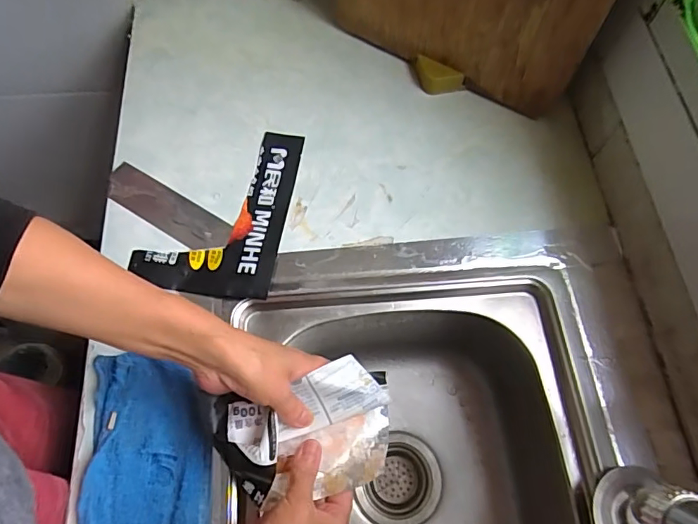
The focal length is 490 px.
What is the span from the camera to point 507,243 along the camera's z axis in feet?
1.845

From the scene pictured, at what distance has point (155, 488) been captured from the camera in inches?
17.57

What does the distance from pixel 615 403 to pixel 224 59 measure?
623 millimetres

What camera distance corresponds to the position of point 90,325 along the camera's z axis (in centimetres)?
34.5

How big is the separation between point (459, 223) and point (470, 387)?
230 mm

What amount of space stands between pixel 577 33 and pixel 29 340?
3.797ft

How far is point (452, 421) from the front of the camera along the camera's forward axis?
0.653 m

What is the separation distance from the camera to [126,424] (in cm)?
46.3

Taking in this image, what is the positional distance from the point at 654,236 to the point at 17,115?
98.8 centimetres

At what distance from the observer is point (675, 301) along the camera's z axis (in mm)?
481

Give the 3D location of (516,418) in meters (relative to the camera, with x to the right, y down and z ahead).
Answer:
(0.216, 0.202, 0.635)

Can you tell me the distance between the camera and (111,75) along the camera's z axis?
0.811 meters

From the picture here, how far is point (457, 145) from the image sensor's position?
0.615 meters

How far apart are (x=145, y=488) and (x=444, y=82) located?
0.573 metres

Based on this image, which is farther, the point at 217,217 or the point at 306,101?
the point at 306,101

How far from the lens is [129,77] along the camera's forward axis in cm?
64.6

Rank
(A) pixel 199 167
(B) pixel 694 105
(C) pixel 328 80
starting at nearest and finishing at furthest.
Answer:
(B) pixel 694 105, (A) pixel 199 167, (C) pixel 328 80

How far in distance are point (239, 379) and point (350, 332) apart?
21.2 centimetres

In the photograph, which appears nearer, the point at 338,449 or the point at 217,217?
the point at 338,449

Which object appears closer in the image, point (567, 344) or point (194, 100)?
point (567, 344)

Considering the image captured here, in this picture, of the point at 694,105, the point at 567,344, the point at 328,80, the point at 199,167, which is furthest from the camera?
the point at 328,80

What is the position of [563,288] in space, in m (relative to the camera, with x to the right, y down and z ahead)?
(0.236, 0.029, 0.542)

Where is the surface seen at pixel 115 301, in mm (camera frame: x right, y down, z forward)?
(-162, 28, 345)
